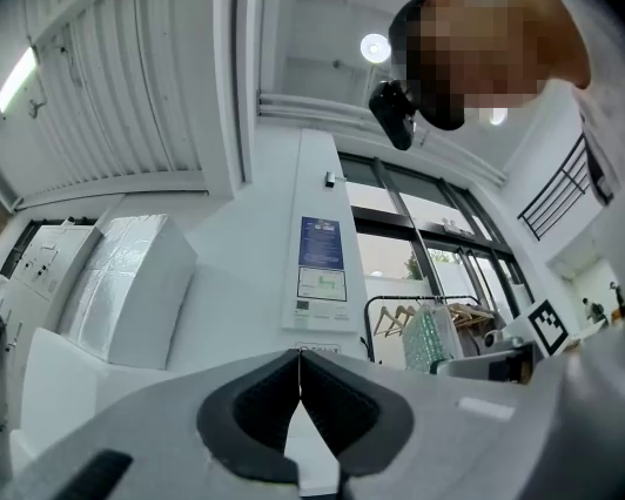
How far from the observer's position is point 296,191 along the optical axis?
1585 millimetres

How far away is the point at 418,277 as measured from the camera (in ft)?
5.71

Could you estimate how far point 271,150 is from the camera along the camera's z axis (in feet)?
6.80

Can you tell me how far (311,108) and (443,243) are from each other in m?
3.00

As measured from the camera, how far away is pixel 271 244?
1.20 meters

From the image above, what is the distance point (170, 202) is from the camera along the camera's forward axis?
4.265ft

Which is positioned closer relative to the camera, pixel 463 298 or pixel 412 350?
pixel 412 350

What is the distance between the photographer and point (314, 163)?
78.79 inches

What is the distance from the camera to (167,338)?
625mm

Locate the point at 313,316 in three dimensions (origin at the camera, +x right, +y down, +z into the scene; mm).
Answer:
(6, 358, 915)

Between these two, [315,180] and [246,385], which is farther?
[315,180]

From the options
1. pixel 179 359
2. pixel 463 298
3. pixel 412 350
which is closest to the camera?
pixel 412 350

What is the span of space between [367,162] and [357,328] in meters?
3.35

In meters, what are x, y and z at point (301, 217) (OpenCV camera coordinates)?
(-0.085, -0.253, 1.372)

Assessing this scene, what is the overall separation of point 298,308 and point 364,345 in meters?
0.42

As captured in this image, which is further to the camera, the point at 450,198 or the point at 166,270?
the point at 450,198

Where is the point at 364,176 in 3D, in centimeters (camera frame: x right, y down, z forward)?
(93.8, -131.7, 304.4)

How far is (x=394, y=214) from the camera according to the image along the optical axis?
2070 millimetres

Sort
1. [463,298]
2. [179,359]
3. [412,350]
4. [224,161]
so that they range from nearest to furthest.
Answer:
[412,350] < [179,359] < [224,161] < [463,298]

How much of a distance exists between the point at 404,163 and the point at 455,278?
2.64 metres

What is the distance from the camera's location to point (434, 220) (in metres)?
2.42

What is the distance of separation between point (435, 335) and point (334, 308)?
854 millimetres

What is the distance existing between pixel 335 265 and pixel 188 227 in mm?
1120
